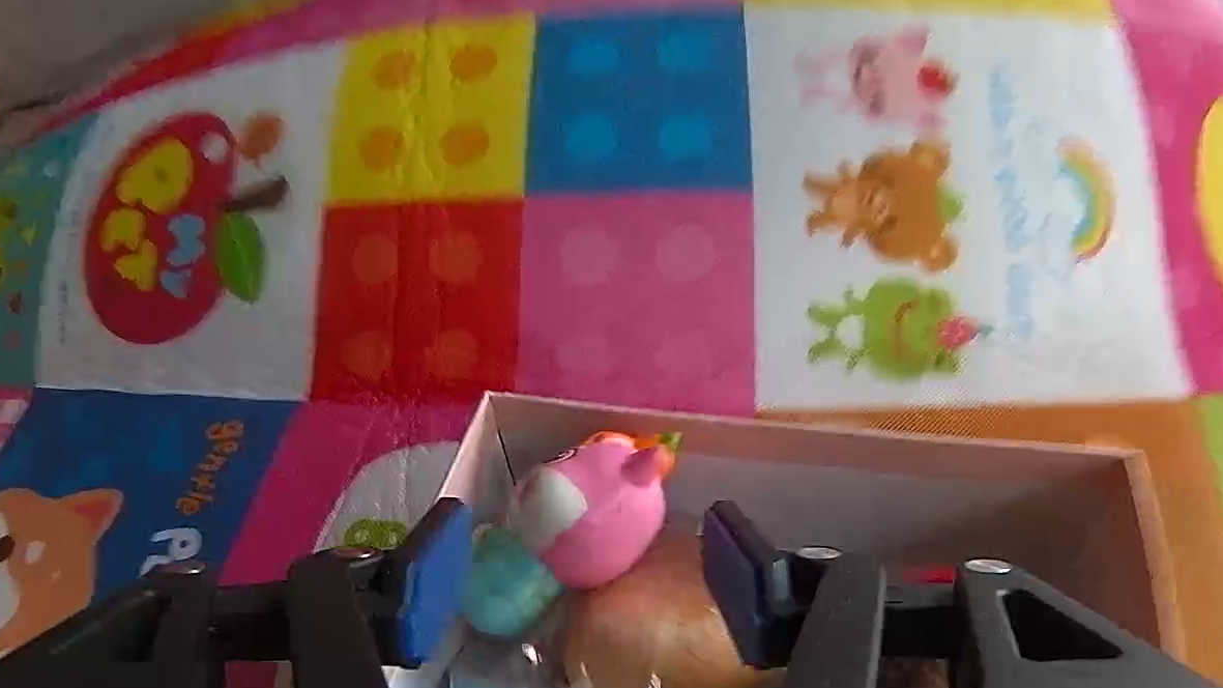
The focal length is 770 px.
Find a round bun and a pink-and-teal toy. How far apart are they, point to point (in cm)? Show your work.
Round bun: pixel (656, 645), depth ≈ 17.2 cm
Pink-and-teal toy: pixel (593, 525), depth ≈ 18.3 cm
Gap in the image plane ≈ 3.1 cm
Depth gap = 18.3 - 17.2 = 1.1 cm
Total distance = √(gap in the image plane² + depth gap²) = √(3.1² + 1.1²) = 3.3 cm
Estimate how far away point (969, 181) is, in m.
0.302
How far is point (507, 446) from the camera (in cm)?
23.0
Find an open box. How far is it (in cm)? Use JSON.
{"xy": [1137, 525], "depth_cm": 16.2}
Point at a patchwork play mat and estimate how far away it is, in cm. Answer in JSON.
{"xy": [635, 121], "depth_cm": 33.3}
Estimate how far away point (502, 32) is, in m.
0.356
